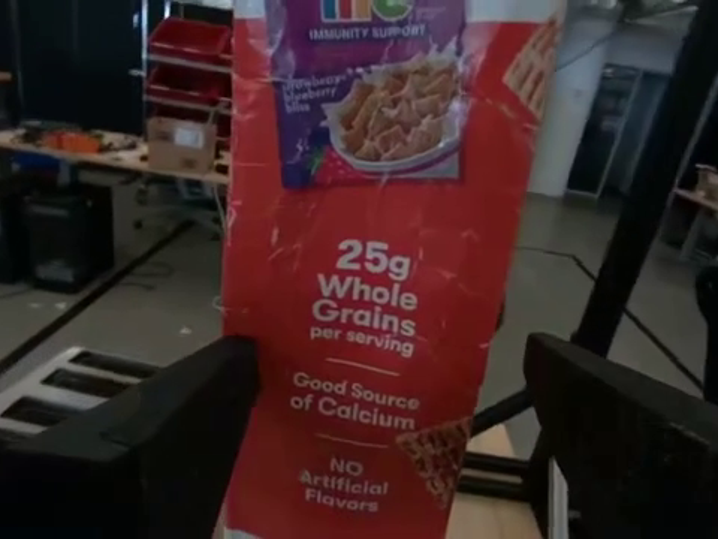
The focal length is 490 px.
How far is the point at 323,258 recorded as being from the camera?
0.102 metres

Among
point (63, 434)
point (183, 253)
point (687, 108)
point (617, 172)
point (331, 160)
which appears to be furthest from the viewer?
point (617, 172)

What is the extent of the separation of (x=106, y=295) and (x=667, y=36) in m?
6.251

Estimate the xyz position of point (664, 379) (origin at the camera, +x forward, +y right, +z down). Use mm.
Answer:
(2899, 1843, 663)

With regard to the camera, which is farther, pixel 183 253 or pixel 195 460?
pixel 183 253

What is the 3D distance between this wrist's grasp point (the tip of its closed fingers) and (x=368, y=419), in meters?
0.016

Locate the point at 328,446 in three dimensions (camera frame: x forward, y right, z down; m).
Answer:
(0.112, -0.007, 0.041)

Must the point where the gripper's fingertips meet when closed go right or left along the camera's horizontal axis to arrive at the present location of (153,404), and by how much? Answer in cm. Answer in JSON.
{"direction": "left", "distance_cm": 3.9}

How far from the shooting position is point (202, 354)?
0.294ft

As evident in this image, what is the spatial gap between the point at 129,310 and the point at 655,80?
6.021 m

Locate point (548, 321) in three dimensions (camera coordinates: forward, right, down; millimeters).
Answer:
(3474, 1356, 371)

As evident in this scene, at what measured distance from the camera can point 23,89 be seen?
4.256 meters

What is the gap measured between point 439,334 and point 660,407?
0.148 feet

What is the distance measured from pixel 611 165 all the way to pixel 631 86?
0.915m

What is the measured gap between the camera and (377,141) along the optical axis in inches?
3.87

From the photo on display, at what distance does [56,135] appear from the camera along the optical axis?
2.887m

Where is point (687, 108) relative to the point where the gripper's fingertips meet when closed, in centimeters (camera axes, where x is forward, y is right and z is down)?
(41.9, 35.0, -19.6)

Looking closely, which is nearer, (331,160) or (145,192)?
(331,160)

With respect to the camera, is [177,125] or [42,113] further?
[42,113]

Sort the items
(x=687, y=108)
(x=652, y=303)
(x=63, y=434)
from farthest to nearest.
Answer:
1. (x=652, y=303)
2. (x=687, y=108)
3. (x=63, y=434)

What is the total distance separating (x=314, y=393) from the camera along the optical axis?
109 mm

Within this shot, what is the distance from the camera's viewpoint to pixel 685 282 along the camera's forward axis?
462.5 centimetres

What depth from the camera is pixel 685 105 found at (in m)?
0.528

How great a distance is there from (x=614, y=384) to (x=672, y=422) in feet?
0.044

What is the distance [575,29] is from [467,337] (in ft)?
20.886

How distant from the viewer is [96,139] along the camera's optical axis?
2887 millimetres

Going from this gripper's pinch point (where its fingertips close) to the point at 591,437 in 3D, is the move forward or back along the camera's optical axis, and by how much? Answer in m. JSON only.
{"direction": "back", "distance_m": 0.026}
